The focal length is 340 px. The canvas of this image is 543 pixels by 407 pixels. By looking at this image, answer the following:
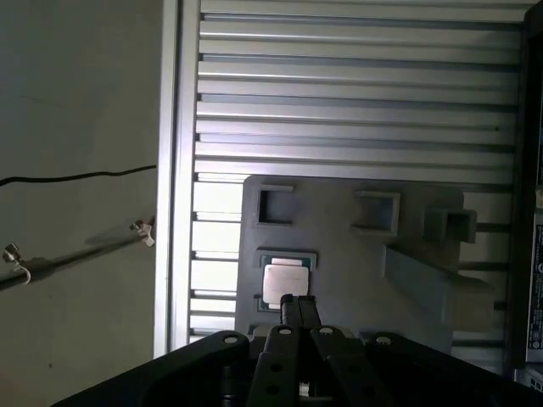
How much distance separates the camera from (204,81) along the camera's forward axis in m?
0.332

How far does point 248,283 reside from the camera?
33.2 centimetres

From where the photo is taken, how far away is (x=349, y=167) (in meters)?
0.332

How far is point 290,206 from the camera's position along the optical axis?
32.9cm

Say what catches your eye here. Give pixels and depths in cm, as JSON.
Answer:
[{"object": "cpu", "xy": [284, 282], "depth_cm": 31.6}, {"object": "grey tray", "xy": [339, 255], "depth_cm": 32.9}, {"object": "ribbed metal desk", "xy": [339, 85], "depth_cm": 33.0}]

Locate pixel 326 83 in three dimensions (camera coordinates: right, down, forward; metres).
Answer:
(0.053, -0.123, 0.330)

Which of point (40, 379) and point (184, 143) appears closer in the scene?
point (184, 143)

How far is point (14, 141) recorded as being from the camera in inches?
45.49

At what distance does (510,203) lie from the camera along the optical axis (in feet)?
1.084

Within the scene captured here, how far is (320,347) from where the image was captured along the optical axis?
0.104m

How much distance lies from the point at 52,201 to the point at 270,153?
112.5 centimetres

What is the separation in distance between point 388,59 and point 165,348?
14.43 inches

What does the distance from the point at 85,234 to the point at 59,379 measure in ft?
1.772

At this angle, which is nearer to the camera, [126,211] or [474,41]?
[474,41]

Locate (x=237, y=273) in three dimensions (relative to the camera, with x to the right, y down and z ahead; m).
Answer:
(-0.034, 0.065, 0.333)

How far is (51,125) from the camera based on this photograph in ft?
3.776

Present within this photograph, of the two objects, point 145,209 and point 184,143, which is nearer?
point 184,143

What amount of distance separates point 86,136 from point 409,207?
1157mm
